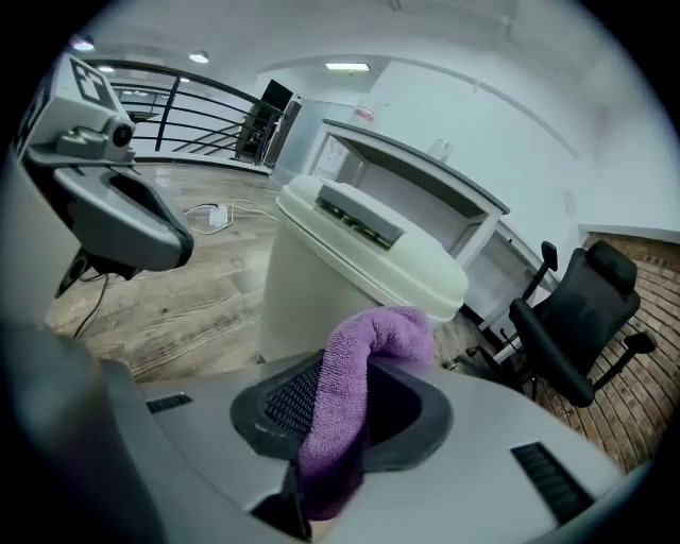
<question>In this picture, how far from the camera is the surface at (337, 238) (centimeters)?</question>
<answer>10.4 centimeters</answer>
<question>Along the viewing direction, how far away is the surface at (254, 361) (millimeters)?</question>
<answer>330 millimeters</answer>
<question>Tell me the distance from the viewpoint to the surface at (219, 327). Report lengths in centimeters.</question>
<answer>34.4 centimeters</answer>
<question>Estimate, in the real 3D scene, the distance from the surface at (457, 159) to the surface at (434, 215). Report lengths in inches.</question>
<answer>22.0 inches</answer>
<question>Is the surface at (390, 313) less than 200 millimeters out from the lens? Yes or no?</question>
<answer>yes</answer>
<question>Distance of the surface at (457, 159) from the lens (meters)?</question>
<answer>1.061 meters</answer>
